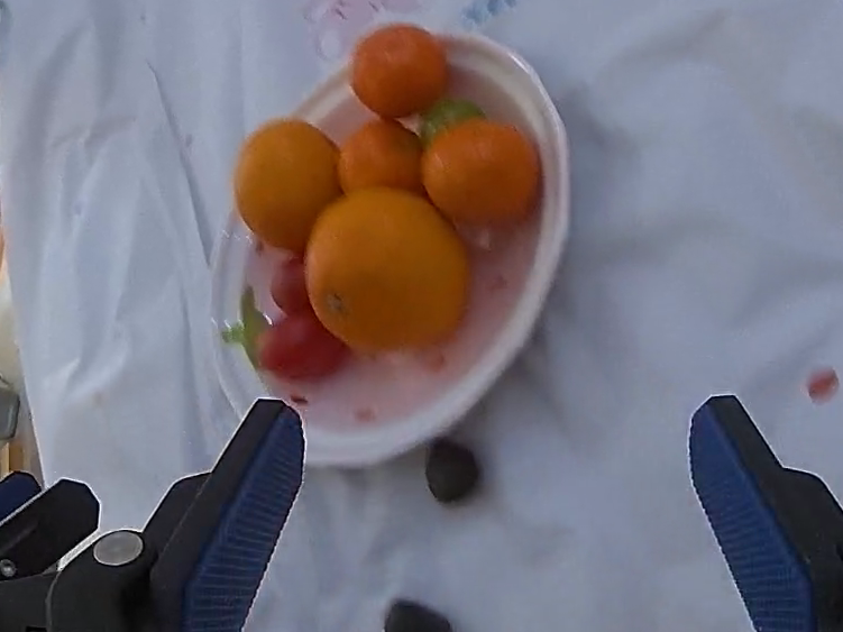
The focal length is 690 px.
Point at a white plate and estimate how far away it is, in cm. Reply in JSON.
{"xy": [376, 409], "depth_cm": 27.2}
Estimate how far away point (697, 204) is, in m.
0.228
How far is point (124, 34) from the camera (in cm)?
50.6
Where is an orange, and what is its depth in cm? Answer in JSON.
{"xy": [383, 262], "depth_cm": 24.3}
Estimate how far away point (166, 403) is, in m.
0.330
